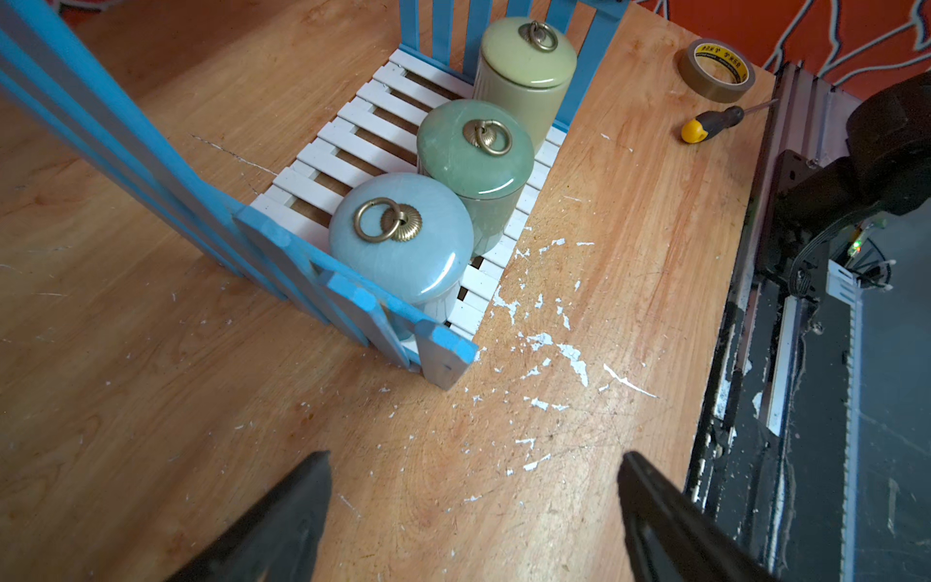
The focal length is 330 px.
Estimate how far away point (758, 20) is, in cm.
51.3
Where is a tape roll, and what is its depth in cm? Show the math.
Location: (722, 59)
Opposite edges: (685, 50), (745, 92)
Span in the image = √((745 - 685)² + (92 - 50)²) = 73 px
Actual span ≈ 9.7 cm
Distance from the camera = focal length · actual span / span in the image = 330 · 9.7 / 73 = 43.8 cm
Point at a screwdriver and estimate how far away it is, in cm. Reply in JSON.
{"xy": [706, 126], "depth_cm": 38.8}
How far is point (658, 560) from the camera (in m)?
0.07
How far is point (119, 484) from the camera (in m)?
0.20
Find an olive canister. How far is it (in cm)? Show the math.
Location: (528, 53)
Opposite edges: (478, 61), (563, 97)
Span in the image = √((563 - 478)² + (97 - 61)²) = 92 px
Actual span ≈ 7.2 cm
Distance from the camera = focal length · actual span / span in the image = 330 · 7.2 / 92 = 25.8 cm
